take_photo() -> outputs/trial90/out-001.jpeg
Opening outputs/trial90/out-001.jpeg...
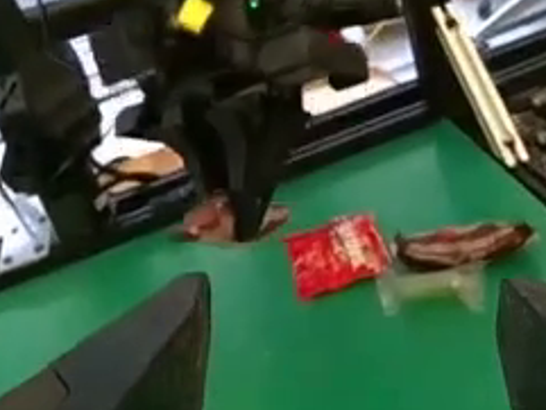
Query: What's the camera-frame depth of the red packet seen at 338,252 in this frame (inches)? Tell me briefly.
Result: About 21.9 inches.
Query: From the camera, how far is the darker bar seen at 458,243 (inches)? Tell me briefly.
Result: It's roughly 20.0 inches from the lens.
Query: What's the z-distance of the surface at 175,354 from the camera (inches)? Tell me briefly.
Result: The depth is 3.3 inches.
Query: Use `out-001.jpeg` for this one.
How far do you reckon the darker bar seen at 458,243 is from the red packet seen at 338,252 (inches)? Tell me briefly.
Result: It comes to 3.6 inches.
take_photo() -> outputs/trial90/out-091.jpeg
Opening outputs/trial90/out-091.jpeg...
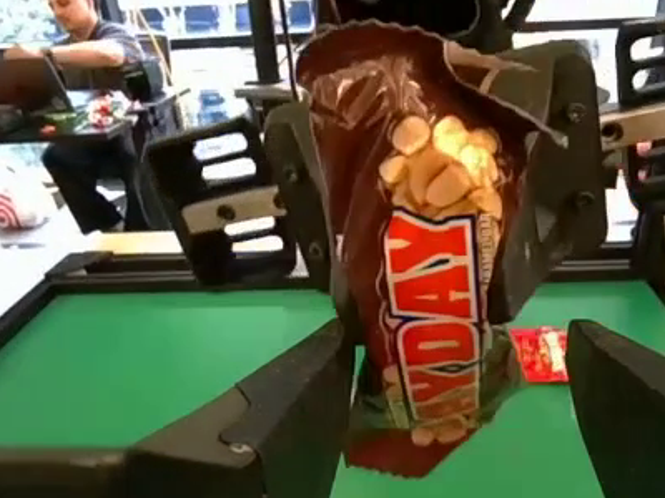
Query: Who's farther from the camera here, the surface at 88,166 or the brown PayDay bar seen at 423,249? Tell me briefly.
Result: The more distant is the surface at 88,166.
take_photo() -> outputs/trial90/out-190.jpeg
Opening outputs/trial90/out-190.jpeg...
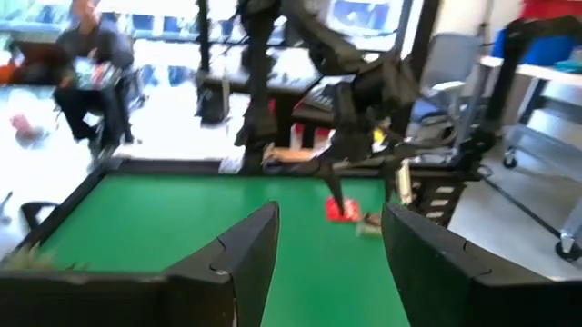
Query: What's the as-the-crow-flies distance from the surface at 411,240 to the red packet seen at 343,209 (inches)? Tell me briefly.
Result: My estimate is 17.3 inches.
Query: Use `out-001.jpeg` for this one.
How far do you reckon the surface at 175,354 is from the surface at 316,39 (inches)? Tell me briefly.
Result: The distance is about 12.6 inches.
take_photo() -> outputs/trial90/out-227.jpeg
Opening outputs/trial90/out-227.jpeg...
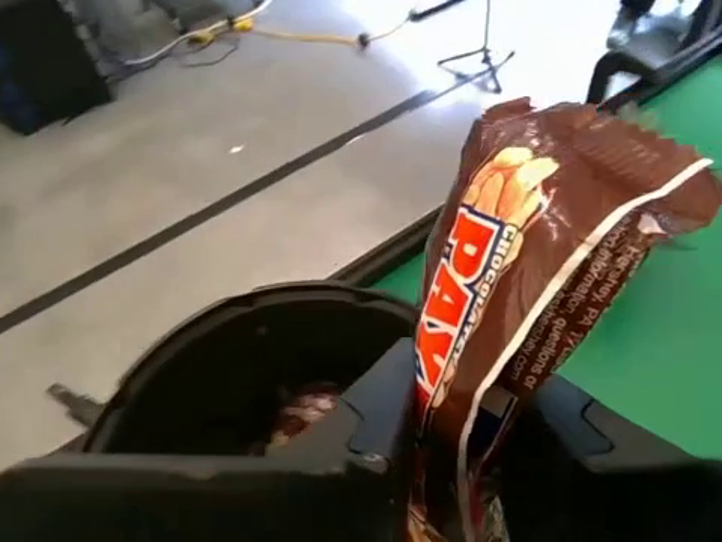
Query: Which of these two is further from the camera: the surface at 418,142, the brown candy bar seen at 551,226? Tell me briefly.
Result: Farther: the surface at 418,142
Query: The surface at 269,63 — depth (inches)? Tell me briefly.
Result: It's 98.2 inches away.
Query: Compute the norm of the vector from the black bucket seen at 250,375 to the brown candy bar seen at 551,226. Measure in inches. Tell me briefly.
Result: The distance is about 9.3 inches.
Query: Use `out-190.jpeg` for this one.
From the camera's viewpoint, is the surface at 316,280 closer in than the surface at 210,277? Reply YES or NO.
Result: NO.
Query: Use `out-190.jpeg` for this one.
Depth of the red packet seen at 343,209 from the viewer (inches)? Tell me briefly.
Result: Around 20.1 inches.
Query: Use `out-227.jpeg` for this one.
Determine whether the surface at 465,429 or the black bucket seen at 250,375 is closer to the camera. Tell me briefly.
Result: I'd say the surface at 465,429.
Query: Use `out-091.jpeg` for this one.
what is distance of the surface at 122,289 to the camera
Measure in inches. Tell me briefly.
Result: Close to 26.9 inches.
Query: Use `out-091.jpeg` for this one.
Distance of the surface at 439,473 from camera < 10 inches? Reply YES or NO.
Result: NO.
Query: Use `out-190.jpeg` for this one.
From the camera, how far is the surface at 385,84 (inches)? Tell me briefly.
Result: Roughly 15.6 inches from the viewpoint.
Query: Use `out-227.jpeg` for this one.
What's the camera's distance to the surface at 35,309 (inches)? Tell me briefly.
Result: It's about 63.7 inches away.
